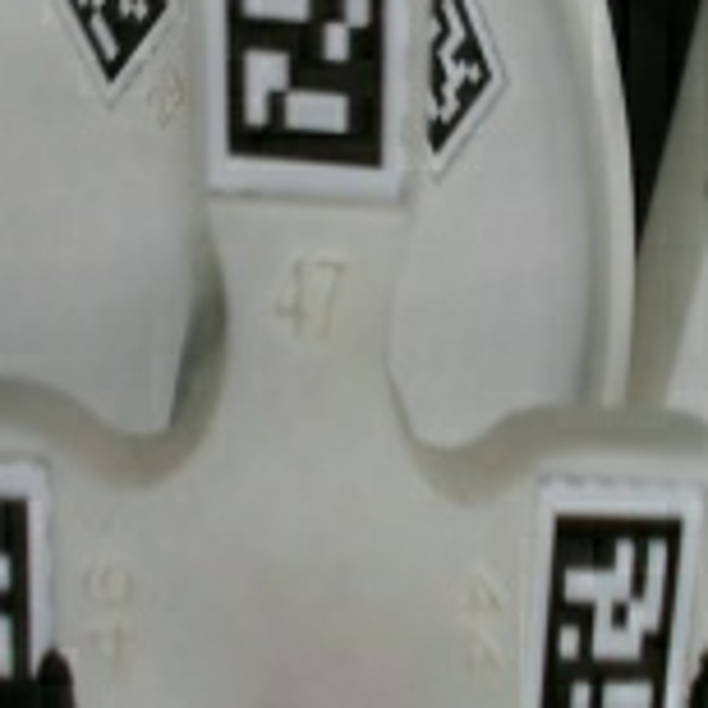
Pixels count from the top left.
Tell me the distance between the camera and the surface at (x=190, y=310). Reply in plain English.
The surface at (x=190, y=310) lies at roughly 19.9 cm from the camera.
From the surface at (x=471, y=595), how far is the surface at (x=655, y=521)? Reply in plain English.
The surface at (x=471, y=595) and the surface at (x=655, y=521) are 2.8 cm apart.
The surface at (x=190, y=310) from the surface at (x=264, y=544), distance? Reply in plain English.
The real-world distance between the surface at (x=190, y=310) and the surface at (x=264, y=544) is approximately 10.9 cm.
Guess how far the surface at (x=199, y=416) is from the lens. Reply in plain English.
Relative to the camera, the surface at (x=199, y=416) sits at a depth of 9.5 cm.
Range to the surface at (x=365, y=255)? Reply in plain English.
The range from the camera to the surface at (x=365, y=255) is 9.4 cm.
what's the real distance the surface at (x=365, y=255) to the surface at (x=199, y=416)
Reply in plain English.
The surface at (x=199, y=416) lies at a distance from the surface at (x=365, y=255) of about 2.5 cm.
